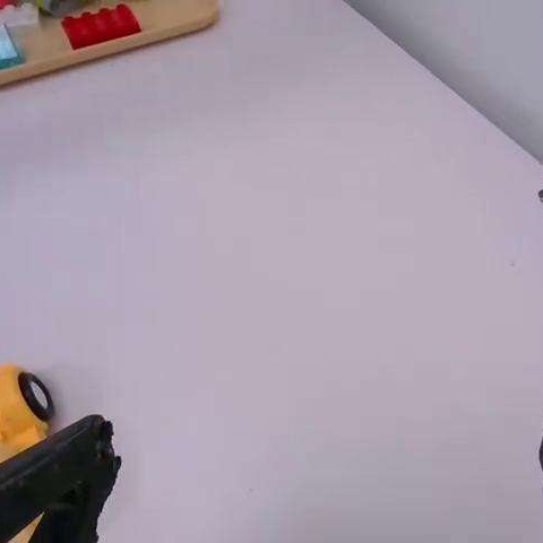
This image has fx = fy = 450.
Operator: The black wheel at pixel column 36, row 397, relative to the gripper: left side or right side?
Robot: left
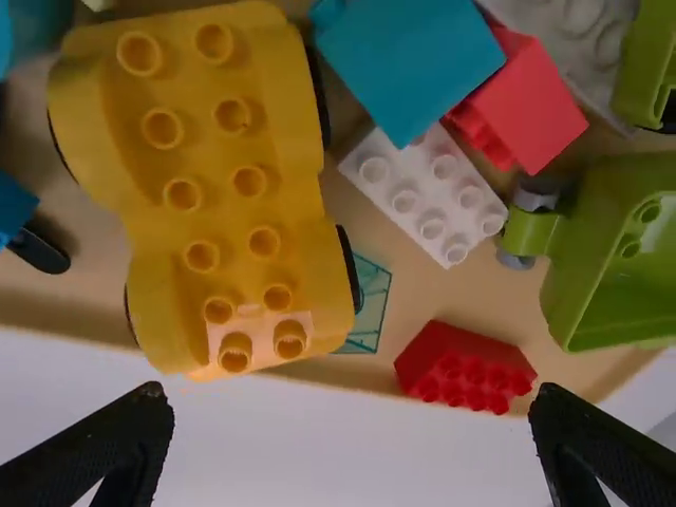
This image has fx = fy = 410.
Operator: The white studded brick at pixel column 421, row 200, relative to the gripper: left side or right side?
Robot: right
